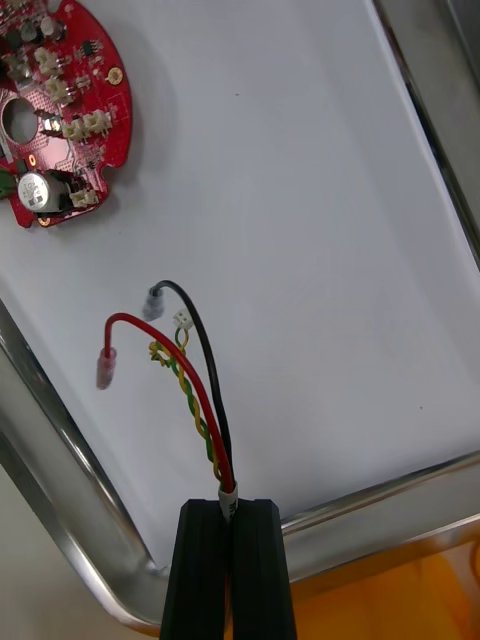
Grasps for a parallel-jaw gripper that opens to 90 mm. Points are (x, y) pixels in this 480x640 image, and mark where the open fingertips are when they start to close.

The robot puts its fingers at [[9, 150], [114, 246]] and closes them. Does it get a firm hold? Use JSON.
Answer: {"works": true}

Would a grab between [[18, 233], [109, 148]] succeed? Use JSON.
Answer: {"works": true}

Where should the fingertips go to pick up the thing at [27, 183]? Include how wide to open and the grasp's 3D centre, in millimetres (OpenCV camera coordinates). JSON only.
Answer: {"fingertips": [[47, 255], [72, 129]], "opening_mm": 55, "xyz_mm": [-74, -54, 169]}

